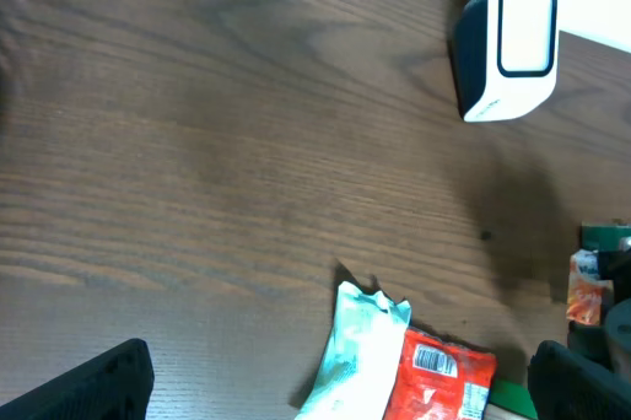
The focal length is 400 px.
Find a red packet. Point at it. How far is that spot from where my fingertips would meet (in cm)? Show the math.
Where the fingertips would meet: pixel (332, 362), depth ≈ 9.5 cm
Red packet: pixel (445, 373), depth ≈ 36.3 cm
Ahead = object depth - fingertip depth = 36.3 - 9.5 = 26.8 cm
Right of the fingertips ≈ 10.0 cm
Down from the fingertips ≈ 10.6 cm
Total distance = √(ahead² + right² + down²) = √(26.8² + 10.0² + 10.6²) = 30.5 cm
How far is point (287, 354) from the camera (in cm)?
35.2
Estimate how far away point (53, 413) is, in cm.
6.6
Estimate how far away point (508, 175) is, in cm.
45.3
